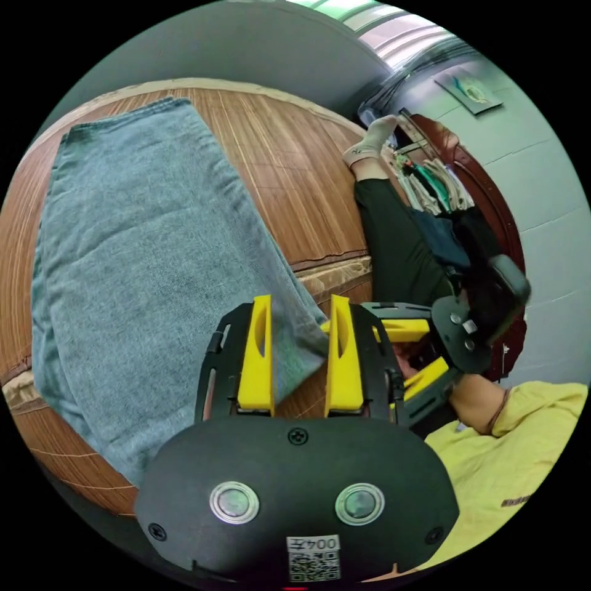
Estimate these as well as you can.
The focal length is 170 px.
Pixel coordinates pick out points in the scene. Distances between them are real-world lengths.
Query: What distance is there between the point at 289,225 and the point at 401,179? Reply in plain English.
Result: Around 37.9 inches.
Query: What distance is there between the point at 359,430 and the point at 236,189? Reply in plain English.
Result: Around 10.3 inches.
Query: What distance is there between the point at 239,252 and the point at 276,262? Reply in plain English.
Result: Around 1.8 inches.
Query: Which is the more faraway one, the point at 239,252 or the point at 359,430? Reply in plain English.
Result: The point at 239,252 is deeper.
Query: Which is closer to the camera if you compare the point at 236,189 and the point at 401,179? Reply in plain English.
Result: The point at 236,189 is nearer.
